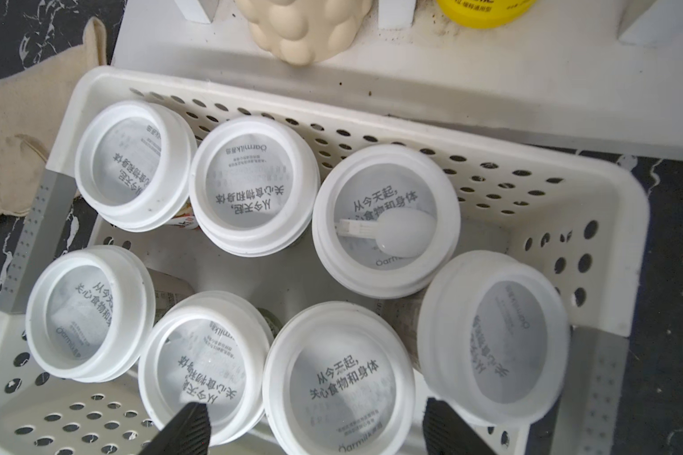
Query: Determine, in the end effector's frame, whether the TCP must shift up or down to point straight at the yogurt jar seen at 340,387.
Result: down
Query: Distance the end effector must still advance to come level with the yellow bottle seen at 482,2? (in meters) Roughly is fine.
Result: 0.17 meters
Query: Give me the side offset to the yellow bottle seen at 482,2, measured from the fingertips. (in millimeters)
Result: 100 millimeters to the right
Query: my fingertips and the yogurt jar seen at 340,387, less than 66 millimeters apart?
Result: yes
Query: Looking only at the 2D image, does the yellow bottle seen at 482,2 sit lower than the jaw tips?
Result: no
